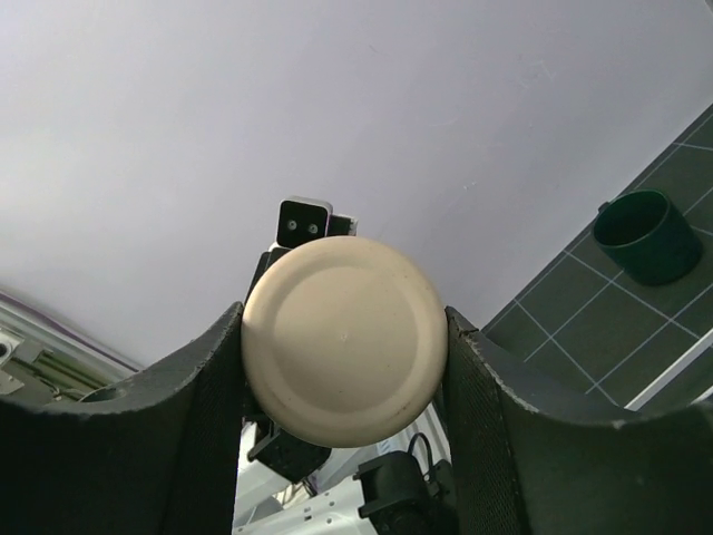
The spot at <21, 56> sits 55.8cm from the camera.
The camera is separated from the spot at <270, 100> by 60.8cm.
The camera's distance to the spot at <657, 101> is greater than its distance to the spot at <478, 340> by 54.6cm.
